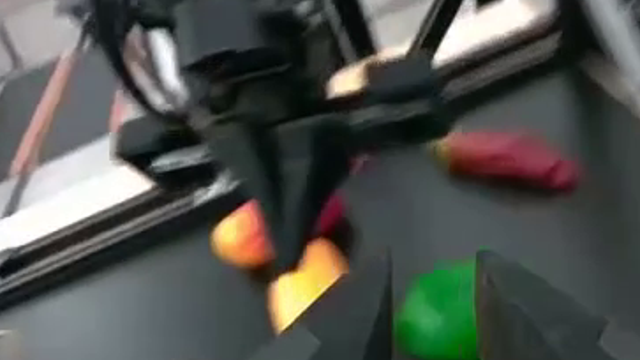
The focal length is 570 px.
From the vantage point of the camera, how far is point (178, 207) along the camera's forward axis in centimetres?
63.5

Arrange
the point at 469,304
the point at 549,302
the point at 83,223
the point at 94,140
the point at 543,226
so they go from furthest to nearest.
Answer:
1. the point at 94,140
2. the point at 83,223
3. the point at 543,226
4. the point at 469,304
5. the point at 549,302

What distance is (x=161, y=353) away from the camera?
503mm

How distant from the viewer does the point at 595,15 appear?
522 millimetres

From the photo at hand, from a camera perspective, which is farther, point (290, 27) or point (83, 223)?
point (83, 223)

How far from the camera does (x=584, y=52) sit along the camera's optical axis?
22.10 inches

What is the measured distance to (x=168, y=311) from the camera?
1.768 ft

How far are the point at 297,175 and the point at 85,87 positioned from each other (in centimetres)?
336.9

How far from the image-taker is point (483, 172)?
499mm

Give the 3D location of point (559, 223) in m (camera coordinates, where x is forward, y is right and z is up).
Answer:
(0.436, 0.191, -0.034)

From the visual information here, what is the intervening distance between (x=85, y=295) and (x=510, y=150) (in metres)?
0.440

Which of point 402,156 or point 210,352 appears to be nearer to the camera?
point 210,352

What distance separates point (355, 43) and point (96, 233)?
23.22 inches

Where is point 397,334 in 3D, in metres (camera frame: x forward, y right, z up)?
(0.391, 0.054, -0.106)

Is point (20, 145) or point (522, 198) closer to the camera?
point (522, 198)

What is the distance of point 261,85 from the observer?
0.310 meters

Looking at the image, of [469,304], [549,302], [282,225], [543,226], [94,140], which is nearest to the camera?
[549,302]

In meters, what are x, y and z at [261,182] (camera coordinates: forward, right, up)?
(0.303, -0.029, -0.001)

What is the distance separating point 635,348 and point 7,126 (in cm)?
375.3

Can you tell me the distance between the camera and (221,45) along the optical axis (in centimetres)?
27.4

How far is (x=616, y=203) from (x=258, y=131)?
0.965 feet

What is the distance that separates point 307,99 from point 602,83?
1.193 ft

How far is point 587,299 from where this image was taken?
1.247ft
